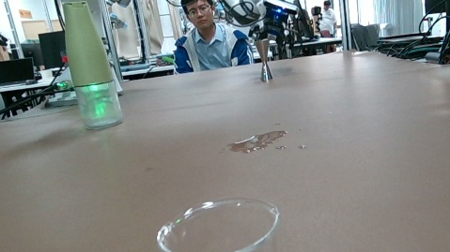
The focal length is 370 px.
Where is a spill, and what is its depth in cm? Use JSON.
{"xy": [257, 141], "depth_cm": 47.6}
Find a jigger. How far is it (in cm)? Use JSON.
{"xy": [262, 45], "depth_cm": 106.7}
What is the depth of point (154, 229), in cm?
27.7
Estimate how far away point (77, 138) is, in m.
0.64
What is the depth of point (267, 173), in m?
0.36
